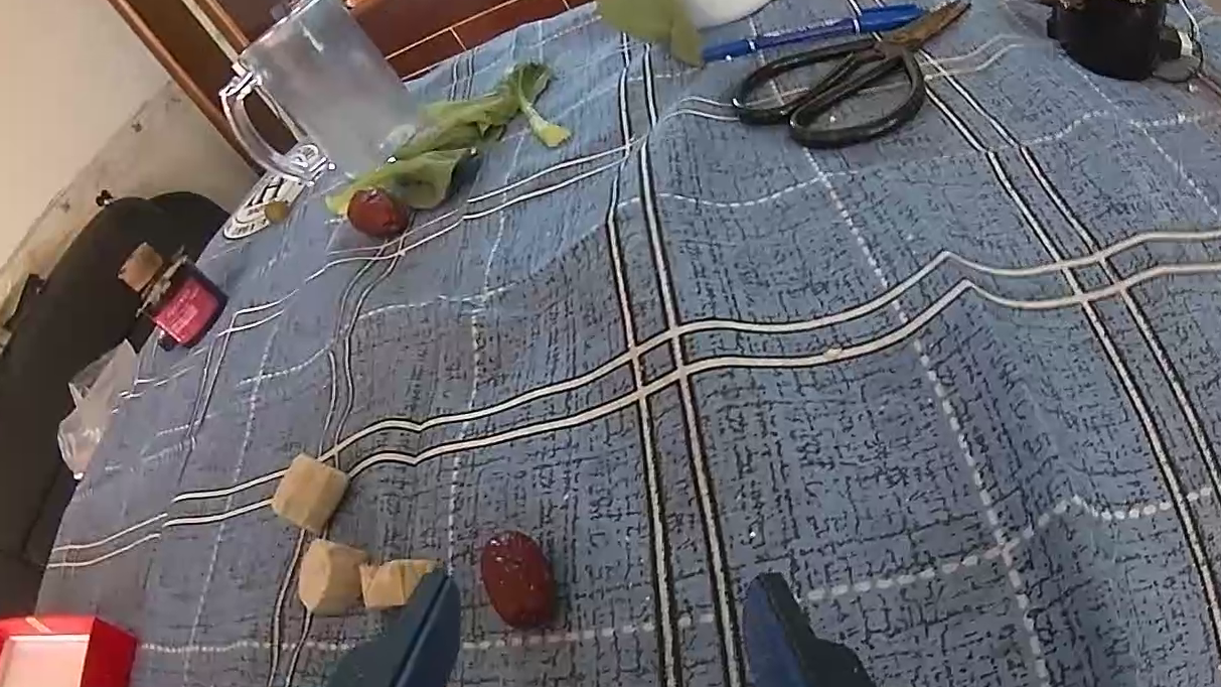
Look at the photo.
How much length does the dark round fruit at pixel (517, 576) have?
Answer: 2.8 cm.
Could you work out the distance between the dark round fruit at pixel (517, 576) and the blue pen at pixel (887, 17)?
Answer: 33.7 cm.
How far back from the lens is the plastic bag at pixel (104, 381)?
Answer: 70.8 cm.
